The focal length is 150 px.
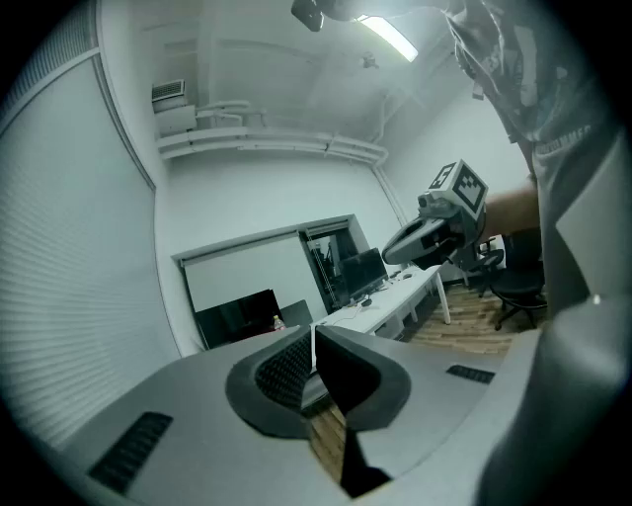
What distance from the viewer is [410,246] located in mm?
186

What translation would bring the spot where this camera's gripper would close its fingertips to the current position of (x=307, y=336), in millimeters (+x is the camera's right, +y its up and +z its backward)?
(-13, -7, 9)

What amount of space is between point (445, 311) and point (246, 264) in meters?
2.229

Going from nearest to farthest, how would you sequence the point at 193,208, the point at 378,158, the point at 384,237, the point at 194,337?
the point at 194,337 < the point at 193,208 < the point at 384,237 < the point at 378,158

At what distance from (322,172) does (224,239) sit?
1.634 m

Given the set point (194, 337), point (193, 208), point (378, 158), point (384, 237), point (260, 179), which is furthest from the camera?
point (378, 158)

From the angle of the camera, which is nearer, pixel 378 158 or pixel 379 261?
pixel 379 261

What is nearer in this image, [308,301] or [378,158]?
[308,301]

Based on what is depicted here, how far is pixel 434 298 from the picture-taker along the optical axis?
78.80 inches

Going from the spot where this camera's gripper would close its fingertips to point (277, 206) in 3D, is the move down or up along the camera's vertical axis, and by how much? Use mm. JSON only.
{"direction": "up", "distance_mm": 588}

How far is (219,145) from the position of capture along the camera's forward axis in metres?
1.253

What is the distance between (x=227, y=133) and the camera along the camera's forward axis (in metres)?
1.165

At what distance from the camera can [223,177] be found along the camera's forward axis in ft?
4.703

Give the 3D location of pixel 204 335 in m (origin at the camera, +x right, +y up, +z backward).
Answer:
(-0.797, -0.592, -0.863)

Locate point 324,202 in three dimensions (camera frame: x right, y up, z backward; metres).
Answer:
(0.128, 0.677, -1.863)

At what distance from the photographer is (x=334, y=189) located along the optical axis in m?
2.014

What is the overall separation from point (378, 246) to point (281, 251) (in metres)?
1.319

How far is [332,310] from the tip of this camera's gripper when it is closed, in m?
1.667

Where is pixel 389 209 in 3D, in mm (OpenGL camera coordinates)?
(1337, 810, -2436)

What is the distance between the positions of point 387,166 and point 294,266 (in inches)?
106.63

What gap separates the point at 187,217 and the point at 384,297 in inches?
77.97

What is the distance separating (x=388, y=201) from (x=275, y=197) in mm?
2062

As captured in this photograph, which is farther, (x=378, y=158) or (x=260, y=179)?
(x=378, y=158)

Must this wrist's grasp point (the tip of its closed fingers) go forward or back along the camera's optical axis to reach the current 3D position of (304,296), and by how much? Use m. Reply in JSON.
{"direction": "forward", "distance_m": 1.435}

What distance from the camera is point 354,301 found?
144.5cm

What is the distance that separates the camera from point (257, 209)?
58.15 inches

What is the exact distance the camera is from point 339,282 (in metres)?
1.847
